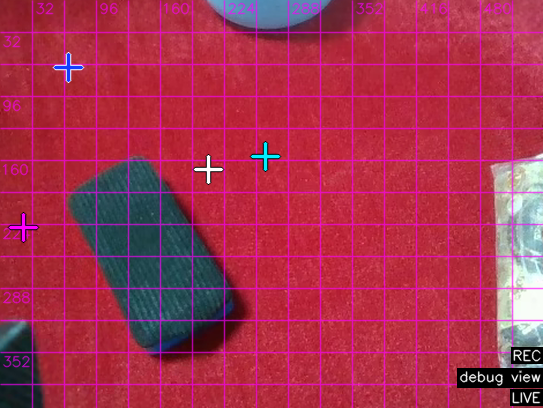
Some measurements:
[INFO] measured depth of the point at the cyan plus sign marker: 45.1 cm
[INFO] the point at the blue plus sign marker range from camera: 50.1 cm
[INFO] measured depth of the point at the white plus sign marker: 44.8 cm
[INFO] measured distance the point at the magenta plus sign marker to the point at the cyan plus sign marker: 15.4 cm
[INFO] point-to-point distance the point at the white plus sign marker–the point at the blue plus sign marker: 13.8 cm
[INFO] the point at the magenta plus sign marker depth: 43.2 cm
